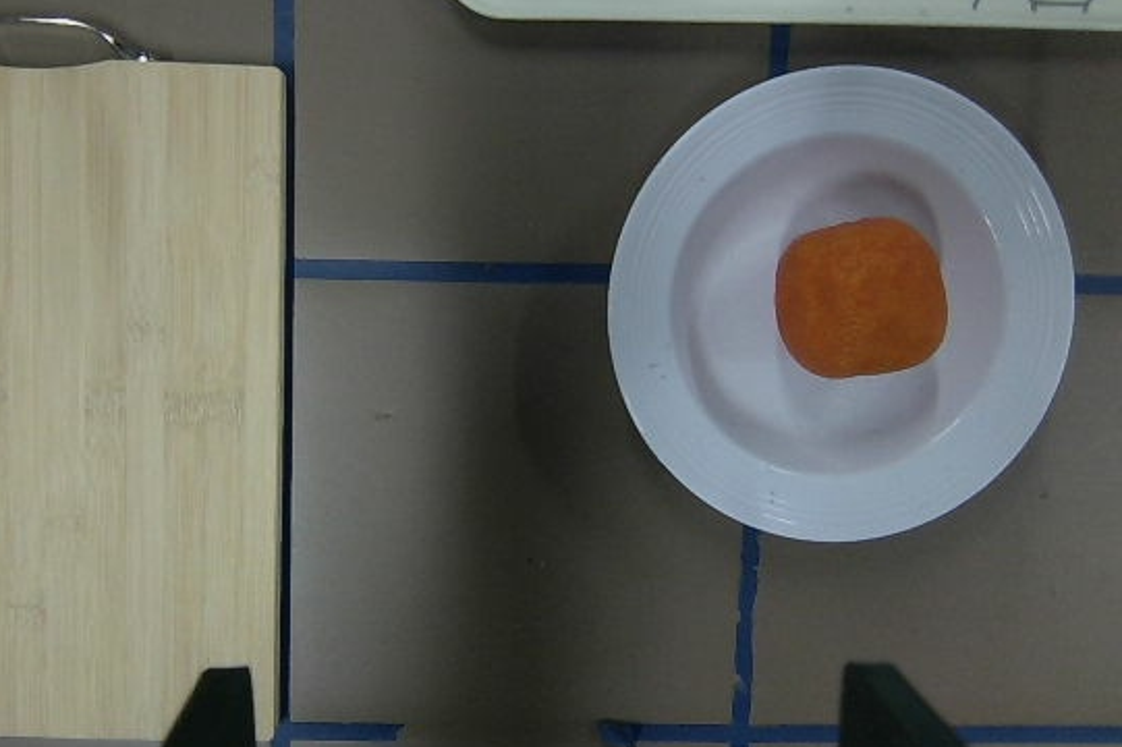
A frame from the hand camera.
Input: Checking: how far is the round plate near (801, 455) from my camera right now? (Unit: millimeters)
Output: around 479 millimeters
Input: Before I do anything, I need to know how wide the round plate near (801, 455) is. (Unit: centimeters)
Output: around 22.3 centimeters
